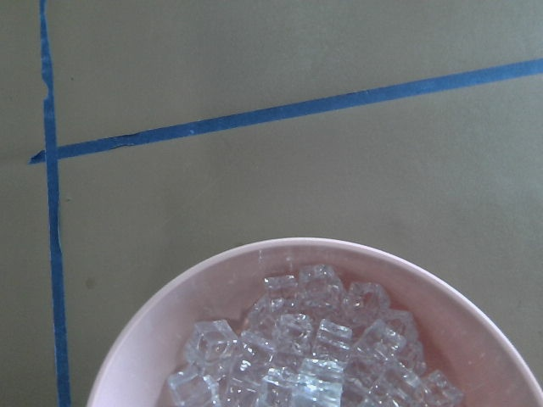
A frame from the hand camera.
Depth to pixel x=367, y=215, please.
From the viewpoint of this photo, pixel x=367, y=215 is 268 mm away.
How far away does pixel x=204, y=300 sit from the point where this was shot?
In camera coordinates, pixel x=204, y=300 has a depth of 214 mm.
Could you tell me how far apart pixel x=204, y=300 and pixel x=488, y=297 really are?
Pixel x=204, y=300 and pixel x=488, y=297 are 181 mm apart.
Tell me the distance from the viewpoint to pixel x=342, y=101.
From where the picture was taken, pixel x=342, y=101 is about 279 mm away.
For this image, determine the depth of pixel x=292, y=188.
The depth of pixel x=292, y=188 is 277 mm.
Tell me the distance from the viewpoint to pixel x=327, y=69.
Looking through the camera, pixel x=327, y=69 is about 283 mm away.
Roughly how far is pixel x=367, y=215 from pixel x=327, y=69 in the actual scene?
In the real scene, pixel x=367, y=215 and pixel x=327, y=69 are separated by 109 mm, point to point.
